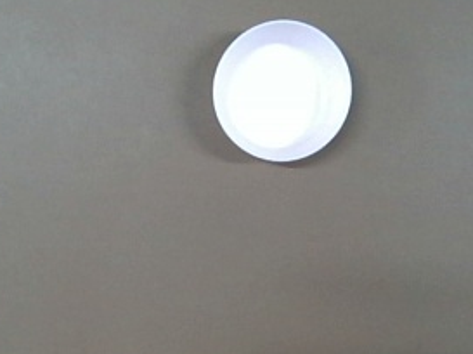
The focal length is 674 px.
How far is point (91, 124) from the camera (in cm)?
63.3
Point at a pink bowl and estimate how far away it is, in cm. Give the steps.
Position in the image: (283, 91)
Endpoints: (233, 42), (332, 141)
Apparent span = √((332 − 233)² + (141 − 42)²) = 140 px
Physical span ≈ 12.7 cm
Depth = focal length × physical span / apparent span = 674 × 12.7 / 140 = 61.1 cm
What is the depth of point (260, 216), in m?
0.647
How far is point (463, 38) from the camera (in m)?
0.618
